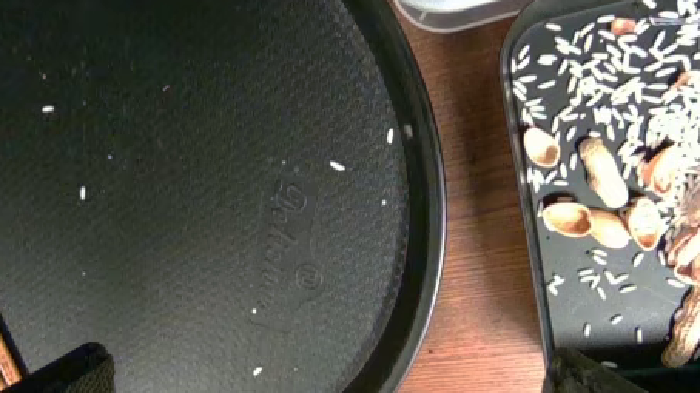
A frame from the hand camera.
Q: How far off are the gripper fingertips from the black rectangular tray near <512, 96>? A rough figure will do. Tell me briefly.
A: 160 millimetres, roughly.
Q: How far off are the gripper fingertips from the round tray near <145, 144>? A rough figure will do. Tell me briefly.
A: 191 millimetres, roughly.
